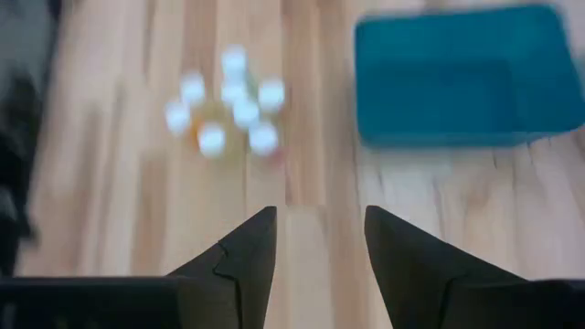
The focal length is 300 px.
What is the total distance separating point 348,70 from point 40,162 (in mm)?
399

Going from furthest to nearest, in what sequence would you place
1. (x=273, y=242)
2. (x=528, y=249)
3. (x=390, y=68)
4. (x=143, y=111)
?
1. (x=143, y=111)
2. (x=390, y=68)
3. (x=528, y=249)
4. (x=273, y=242)

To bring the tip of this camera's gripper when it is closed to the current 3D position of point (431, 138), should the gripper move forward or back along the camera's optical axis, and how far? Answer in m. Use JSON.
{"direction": "forward", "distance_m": 0.154}

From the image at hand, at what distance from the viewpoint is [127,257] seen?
0.33 metres

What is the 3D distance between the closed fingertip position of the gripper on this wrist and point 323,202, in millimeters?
210

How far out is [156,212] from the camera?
33.7 cm

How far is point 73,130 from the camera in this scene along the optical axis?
0.38 m

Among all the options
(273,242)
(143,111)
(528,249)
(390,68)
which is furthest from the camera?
(143,111)

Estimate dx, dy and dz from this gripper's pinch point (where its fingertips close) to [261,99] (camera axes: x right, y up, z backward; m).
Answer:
(-0.042, 0.083, -0.177)

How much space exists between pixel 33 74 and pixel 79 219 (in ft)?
0.67

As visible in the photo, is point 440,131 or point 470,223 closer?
point 470,223

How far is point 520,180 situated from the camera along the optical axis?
29.9 cm

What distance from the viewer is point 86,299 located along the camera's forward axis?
1.40 inches

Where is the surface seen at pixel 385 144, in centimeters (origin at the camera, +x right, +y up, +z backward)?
(9.0, 2.2, -29.8)

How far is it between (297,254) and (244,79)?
18.7 cm

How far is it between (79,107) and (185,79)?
5.78 inches

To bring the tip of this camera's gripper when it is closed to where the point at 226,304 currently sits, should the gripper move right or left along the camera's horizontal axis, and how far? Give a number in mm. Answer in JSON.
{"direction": "left", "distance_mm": 23}

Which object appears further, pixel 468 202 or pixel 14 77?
pixel 14 77

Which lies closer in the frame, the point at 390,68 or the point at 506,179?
the point at 506,179

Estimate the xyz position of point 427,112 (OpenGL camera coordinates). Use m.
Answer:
(0.146, 0.059, -0.326)

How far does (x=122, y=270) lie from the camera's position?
325 mm

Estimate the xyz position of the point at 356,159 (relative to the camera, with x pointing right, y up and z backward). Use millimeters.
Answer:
(67, 7, -325)

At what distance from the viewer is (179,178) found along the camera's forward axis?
0.34 meters

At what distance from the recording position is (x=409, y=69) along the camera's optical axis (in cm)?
34.1

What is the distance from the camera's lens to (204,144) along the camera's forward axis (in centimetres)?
28.2

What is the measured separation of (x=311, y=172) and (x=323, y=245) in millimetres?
79

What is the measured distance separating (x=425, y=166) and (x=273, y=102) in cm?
17.2
